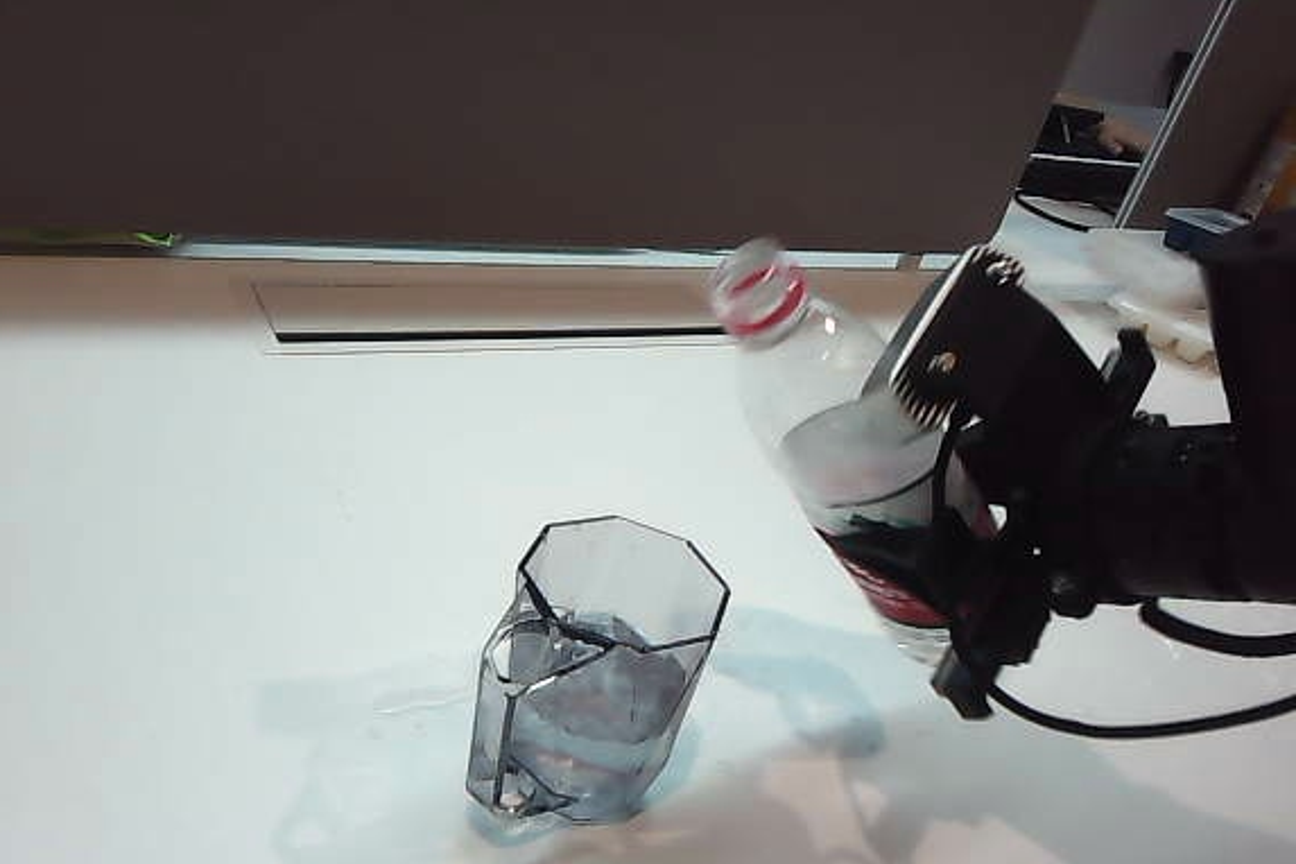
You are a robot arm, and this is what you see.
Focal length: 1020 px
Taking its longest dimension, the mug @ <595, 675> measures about 12 centimetres.
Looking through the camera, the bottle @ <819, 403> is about 36 centimetres away.
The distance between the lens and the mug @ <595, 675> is 35 centimetres.
